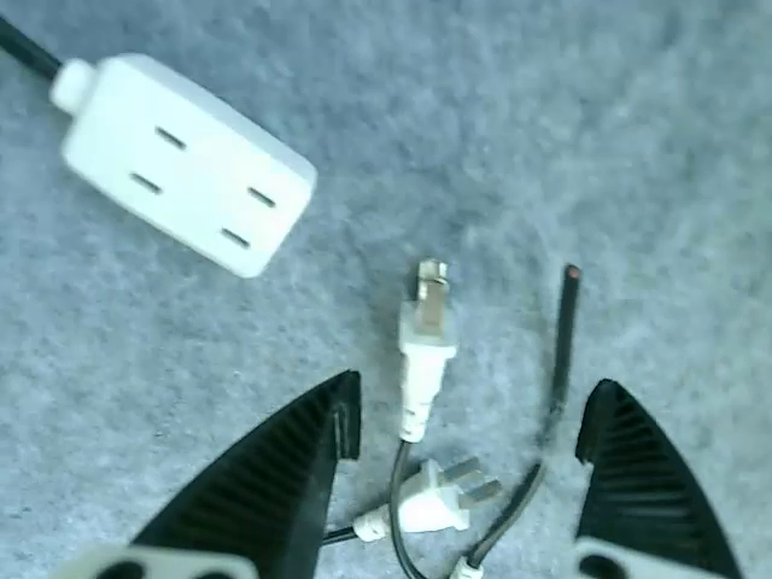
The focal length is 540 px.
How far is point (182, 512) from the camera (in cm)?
8.4
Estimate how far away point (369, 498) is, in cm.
19.4
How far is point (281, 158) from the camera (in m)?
0.124
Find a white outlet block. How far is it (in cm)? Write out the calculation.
Location: (182, 163)
Edge pixels: (134, 213), (210, 94)
Apparent size = √((210 − 134)² + (213 − 94)²) = 141 px
True size ≈ 3.3 cm
Distance = focal length × true size ÷ apparent size = 540 × 3.3 ÷ 141 = 12.6 cm
